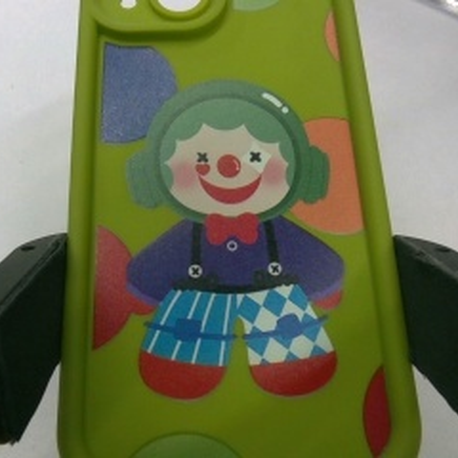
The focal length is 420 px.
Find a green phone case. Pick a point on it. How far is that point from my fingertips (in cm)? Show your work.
Where the fingertips would meet: pixel (230, 256), depth ≈ 11.4 cm
Green phone case: pixel (229, 229), depth ≈ 9.1 cm
Forward = object depth - fingertip depth = 9.1 - 11.4 = -2.3 cm
Right of the fingertips ≈ -0.2 cm
Down from the fingertips ≈ -0.7 cm
Straight-line distance = sqrt(forward^2 + right^2 + down^2) = sqrt((-2.3)^2 + (-0.2)^2 + (-0.7)^2) = 2.4 cm
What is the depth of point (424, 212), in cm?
17.5
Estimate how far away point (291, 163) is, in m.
0.09
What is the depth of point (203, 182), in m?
0.09
